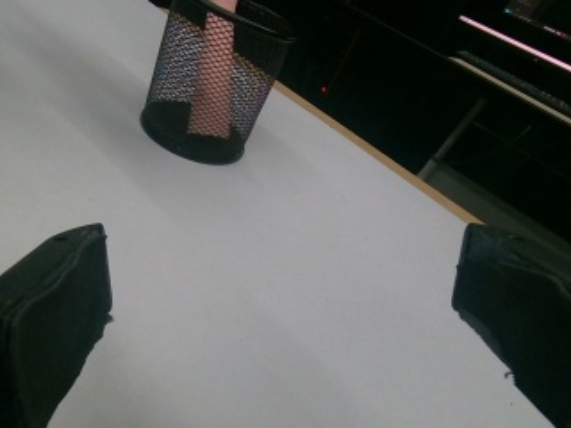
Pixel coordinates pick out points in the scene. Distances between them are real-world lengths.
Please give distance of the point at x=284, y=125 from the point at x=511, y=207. Somewhere around 1.487 metres.
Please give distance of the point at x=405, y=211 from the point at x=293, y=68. Somewhere around 1.573 metres.
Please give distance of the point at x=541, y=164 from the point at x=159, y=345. Somewhere around 1.717 metres.
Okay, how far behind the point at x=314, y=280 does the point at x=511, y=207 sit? The point at x=511, y=207 sits 1.370 metres further back.
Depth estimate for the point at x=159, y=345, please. It's about 0.152 metres away.
